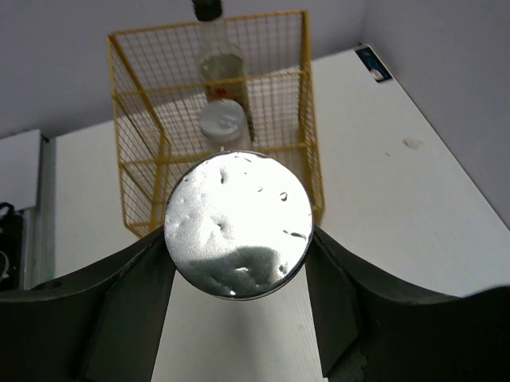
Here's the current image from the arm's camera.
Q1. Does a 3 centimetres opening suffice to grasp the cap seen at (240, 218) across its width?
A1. No

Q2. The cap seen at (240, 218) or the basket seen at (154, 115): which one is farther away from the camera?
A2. The basket

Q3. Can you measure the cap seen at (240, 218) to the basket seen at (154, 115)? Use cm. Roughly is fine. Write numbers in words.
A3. Fifty centimetres

